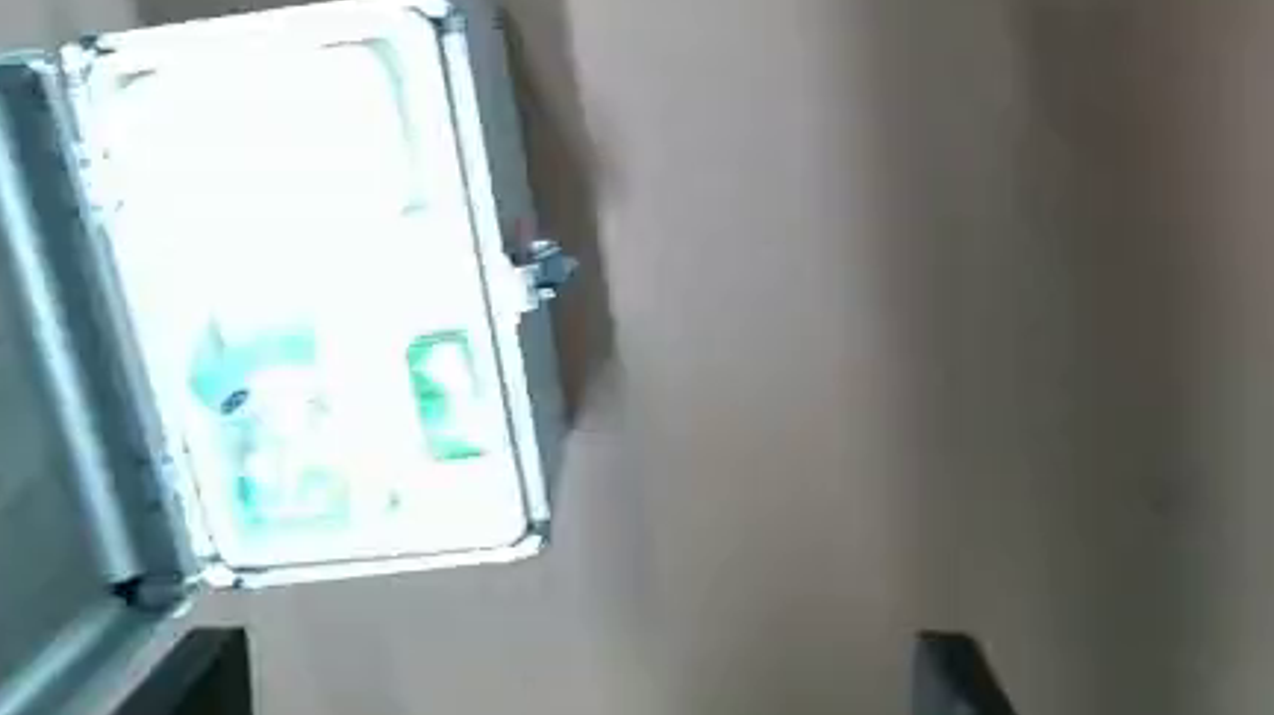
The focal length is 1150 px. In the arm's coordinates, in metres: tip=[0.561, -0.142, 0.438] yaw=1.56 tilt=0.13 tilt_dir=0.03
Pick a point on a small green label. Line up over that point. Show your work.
Small green label: pixel (448, 395)
Going straight down, the gripper lands at: (642, 156)
Offset right in the picture ≈ -0.087 m
Offset up in the picture ≈ -0.094 m
Picture right, in the arm's axes = (cos(yaw), sin(yaw)) = (cos(1.56), sin(1.56)) = (0.011, 1.000)
Picture up, in the arm's axes = (-sin(yaw), cos(yaw)) = (-1.000, 0.011)
Move = offset right × picture right + offset up × picture up = -0.087 × (0.011, 1.000) + (-0.094) × (-1.000, 0.011) = (0.093, -0.088) m
Goal = tip + move = (0.561, -0.142) + (0.093, -0.088) = (0.654, -0.230) m
Length of the move = √(0.093² + (-0.088)²) = 0.128 m
Lined up before the move (within 0.02 m)? 0.128 ≥ 0.02, so no
